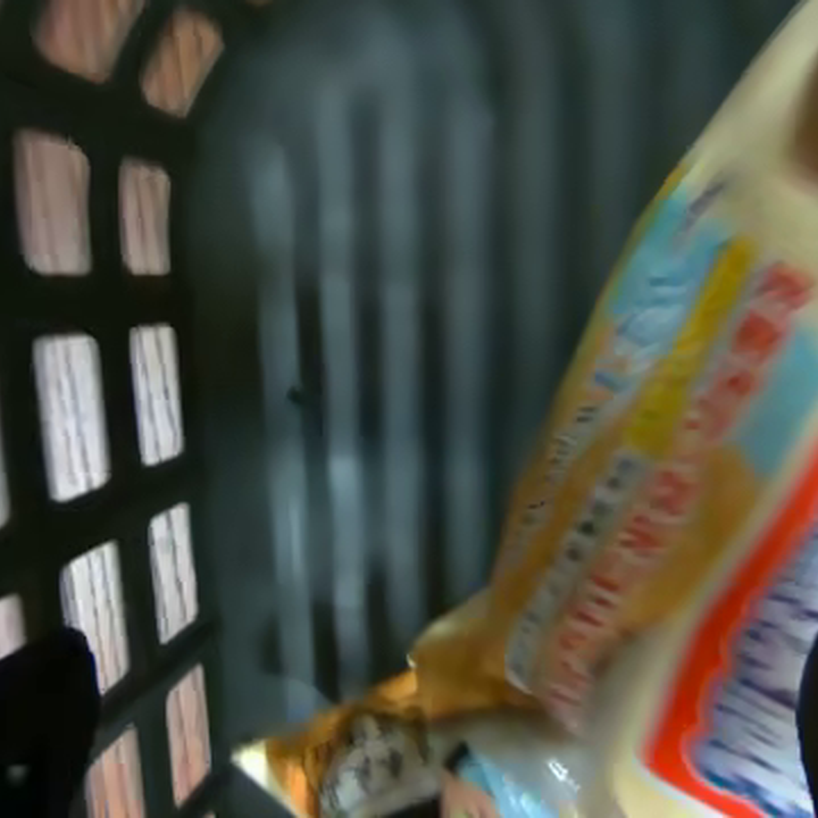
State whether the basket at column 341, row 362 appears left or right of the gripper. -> left
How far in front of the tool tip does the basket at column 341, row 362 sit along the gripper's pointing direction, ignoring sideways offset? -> ~77 mm
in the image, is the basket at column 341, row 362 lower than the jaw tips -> no
